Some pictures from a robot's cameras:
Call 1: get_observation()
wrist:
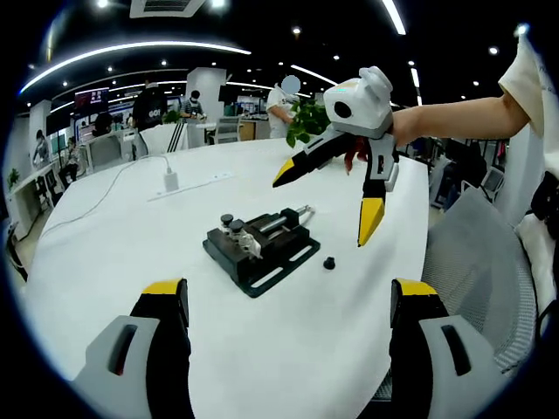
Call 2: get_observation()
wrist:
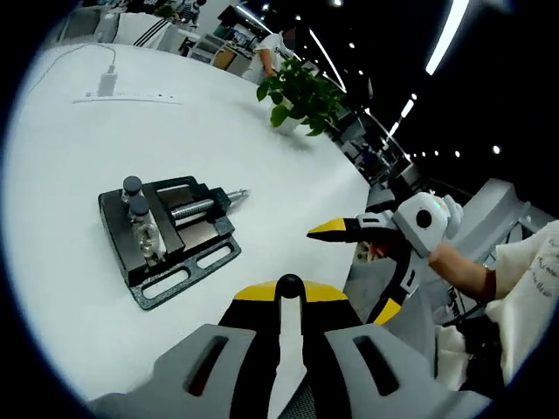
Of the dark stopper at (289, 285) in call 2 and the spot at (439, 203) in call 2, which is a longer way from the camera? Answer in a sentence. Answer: I think the spot at (439, 203) in call 2.
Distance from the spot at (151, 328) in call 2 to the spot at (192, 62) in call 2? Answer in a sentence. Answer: It comes to 105.5 cm.
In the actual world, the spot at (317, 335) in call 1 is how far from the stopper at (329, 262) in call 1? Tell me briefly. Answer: Estimated: 11.5 cm.
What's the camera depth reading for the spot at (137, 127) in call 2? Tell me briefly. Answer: Roughly 22.1 cm.
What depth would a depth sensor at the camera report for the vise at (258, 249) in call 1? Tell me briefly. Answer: Looks like 22.8 cm.
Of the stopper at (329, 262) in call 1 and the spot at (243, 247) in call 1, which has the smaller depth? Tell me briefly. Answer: The spot at (243, 247) in call 1, I think.
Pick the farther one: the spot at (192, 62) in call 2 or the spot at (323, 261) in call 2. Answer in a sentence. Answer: It's the spot at (192, 62) in call 2.
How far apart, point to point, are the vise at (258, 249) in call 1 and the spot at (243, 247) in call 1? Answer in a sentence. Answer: I get 1.8 cm.
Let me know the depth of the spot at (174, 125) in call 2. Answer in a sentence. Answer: The depth is 29.8 cm.
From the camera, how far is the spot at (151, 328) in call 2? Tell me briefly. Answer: Depth: 10.2 cm.
